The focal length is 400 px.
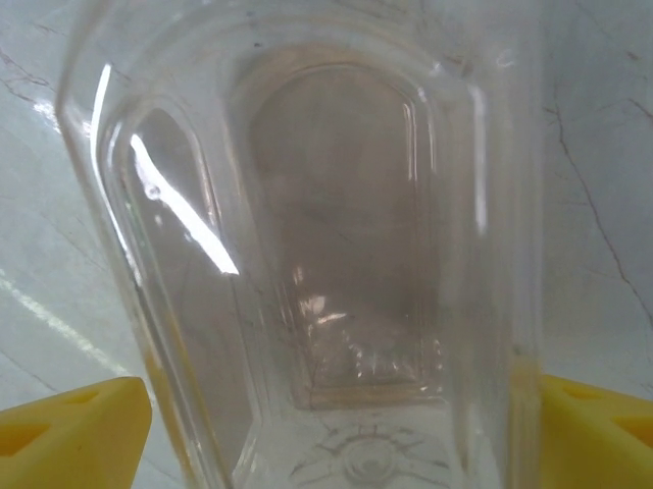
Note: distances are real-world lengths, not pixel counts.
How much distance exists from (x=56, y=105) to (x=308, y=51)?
63 mm

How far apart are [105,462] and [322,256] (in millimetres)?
62

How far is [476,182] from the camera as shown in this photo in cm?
9.3

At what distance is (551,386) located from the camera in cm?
8.0

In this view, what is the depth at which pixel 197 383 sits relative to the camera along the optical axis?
117mm

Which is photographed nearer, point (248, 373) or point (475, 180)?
point (475, 180)

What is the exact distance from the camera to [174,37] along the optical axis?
0.090m

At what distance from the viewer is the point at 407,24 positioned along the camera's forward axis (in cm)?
8.5

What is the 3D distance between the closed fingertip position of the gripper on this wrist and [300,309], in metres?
0.024

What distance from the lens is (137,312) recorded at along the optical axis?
0.112 meters

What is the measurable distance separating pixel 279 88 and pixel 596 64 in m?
0.068

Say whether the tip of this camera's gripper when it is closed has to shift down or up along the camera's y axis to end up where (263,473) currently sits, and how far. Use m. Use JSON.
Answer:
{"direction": "down", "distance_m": 0.037}

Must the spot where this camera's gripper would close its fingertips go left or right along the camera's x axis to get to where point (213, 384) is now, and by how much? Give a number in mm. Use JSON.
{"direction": "left", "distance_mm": 33}

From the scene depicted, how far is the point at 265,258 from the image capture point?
10.4cm

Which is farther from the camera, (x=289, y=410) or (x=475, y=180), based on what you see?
(x=289, y=410)

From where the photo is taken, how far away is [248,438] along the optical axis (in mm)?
122

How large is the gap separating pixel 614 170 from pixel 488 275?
36 mm

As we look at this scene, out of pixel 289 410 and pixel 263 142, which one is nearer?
pixel 263 142

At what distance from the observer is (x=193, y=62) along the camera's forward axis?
91 mm

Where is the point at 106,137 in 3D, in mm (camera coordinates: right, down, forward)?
(-53, -27, 98)

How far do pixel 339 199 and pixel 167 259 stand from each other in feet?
0.158

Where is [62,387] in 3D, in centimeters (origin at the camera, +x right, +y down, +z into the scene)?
(-8.1, 4.4, 12.4)

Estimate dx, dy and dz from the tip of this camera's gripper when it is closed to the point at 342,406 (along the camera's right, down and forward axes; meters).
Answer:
(0.004, 0.011, 0.021)

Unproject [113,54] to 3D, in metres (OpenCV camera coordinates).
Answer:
(-0.048, -0.044, 0.092)

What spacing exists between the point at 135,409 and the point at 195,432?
4.6cm
